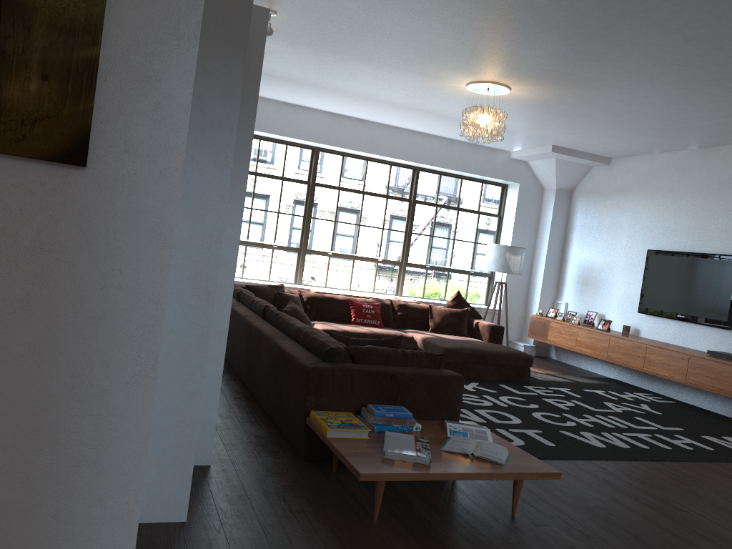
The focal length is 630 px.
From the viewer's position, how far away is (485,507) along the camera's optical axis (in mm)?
3309

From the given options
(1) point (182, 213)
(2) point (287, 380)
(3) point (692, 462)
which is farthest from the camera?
(3) point (692, 462)

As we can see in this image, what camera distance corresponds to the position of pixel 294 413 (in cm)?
375

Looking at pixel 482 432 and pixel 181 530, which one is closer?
pixel 181 530

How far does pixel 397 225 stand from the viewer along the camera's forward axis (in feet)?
30.6

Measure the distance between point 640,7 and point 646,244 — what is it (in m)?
4.76

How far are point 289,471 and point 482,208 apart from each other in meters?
7.10

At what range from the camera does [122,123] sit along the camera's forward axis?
1294 mm

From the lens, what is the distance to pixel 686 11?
3.95 m

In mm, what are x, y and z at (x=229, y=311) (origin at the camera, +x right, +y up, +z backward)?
(-716, -194, -3334)

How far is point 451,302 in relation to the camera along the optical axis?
8184mm

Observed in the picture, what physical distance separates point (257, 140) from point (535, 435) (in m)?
5.46

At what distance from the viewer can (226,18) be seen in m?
2.58

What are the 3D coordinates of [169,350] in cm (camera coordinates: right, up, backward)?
(-81, -31, -261)

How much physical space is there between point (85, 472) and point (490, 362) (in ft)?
19.4

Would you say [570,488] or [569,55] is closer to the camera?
[570,488]

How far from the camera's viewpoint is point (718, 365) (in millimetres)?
6509

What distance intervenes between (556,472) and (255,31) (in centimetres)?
272

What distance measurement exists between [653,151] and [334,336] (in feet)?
19.0

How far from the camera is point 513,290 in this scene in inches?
384

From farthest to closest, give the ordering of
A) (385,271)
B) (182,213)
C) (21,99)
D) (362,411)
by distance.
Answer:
(385,271)
(362,411)
(182,213)
(21,99)

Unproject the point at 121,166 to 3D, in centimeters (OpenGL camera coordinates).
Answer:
(-50, 22, -130)
